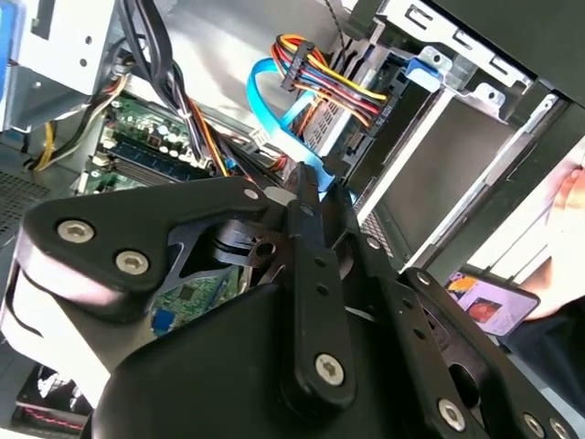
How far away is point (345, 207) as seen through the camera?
14.2 cm

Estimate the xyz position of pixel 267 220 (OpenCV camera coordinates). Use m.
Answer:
(-0.008, 0.001, 0.115)

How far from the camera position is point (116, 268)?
0.066 m

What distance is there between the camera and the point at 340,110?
0.200 metres

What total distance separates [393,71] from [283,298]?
0.469 ft

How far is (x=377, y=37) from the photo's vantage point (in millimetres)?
199

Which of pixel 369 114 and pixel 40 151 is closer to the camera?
pixel 369 114

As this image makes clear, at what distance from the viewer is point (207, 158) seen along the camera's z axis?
0.316 meters

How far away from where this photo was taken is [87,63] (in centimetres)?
15.8

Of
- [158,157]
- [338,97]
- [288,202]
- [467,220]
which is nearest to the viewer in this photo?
[288,202]

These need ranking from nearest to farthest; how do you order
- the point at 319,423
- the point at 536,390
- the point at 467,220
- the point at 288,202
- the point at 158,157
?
1. the point at 319,423
2. the point at 536,390
3. the point at 288,202
4. the point at 467,220
5. the point at 158,157

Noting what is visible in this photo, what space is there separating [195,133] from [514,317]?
474 millimetres

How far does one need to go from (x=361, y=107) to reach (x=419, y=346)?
0.429 feet

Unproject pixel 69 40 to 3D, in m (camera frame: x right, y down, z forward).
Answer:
(-0.095, -0.076, 0.153)

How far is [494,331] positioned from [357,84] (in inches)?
17.90

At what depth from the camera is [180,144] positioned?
324 mm

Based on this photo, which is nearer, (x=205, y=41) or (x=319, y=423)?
(x=319, y=423)

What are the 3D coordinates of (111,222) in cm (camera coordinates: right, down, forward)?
(-3.7, 0.1, 7.5)

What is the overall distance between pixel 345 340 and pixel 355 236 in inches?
2.26

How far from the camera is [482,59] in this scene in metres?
0.161

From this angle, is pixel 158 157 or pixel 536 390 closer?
pixel 536 390

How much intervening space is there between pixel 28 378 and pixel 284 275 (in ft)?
1.096

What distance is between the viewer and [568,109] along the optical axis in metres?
0.170
